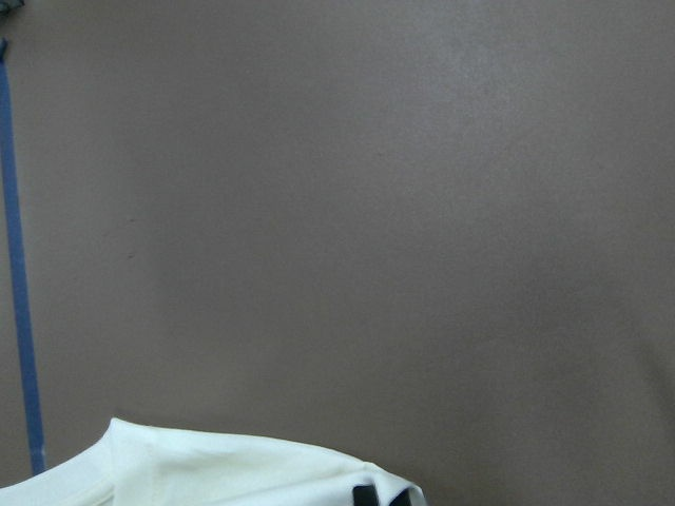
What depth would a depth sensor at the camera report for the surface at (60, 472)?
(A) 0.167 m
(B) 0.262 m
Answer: (B)
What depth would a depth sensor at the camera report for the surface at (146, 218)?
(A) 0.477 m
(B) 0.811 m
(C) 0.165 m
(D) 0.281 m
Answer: (D)
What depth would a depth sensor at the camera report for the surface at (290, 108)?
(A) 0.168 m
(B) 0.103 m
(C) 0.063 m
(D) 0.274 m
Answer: (D)
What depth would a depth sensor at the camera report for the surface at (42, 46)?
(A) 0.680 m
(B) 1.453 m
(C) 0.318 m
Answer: (C)
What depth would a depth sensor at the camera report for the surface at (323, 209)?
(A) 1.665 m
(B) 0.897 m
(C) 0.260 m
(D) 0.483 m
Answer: (C)
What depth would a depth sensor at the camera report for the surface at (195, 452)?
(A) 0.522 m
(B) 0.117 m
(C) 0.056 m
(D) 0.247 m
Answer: (D)
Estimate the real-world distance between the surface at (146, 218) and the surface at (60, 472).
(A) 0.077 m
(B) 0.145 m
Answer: (B)
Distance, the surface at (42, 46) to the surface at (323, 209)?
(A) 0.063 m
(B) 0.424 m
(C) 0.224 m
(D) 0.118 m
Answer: (C)
